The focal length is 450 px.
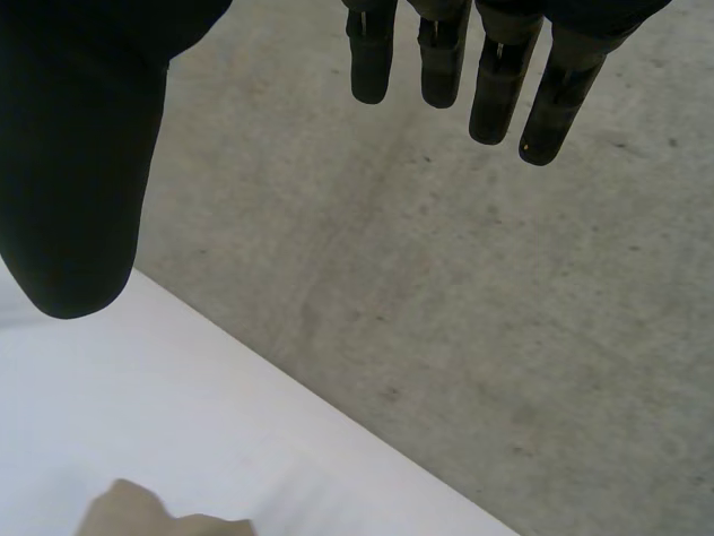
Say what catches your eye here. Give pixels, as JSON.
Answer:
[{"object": "shorts", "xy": [142, 517]}]

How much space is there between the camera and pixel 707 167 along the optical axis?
0.593 meters

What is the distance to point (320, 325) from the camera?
29.66 inches

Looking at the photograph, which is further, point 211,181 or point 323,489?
point 211,181

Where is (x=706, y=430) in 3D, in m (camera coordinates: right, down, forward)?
(0.472, 0.219, 0.603)

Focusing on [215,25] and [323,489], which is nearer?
[323,489]

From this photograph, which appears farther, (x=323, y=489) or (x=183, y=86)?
(x=183, y=86)

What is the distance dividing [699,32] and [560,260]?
1.154 feet

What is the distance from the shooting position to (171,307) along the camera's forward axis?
2.482ft

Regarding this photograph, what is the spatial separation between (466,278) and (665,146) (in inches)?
12.80

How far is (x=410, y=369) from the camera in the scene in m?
0.713

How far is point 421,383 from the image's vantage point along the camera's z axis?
0.709 m

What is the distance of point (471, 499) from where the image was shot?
69.1cm

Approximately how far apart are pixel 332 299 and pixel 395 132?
29.0 cm

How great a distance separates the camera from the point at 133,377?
544mm

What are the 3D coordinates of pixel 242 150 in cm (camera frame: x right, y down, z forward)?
(-20.5, -20.9, 79.0)

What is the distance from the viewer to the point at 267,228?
77.8cm

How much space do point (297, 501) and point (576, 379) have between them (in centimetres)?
42.5
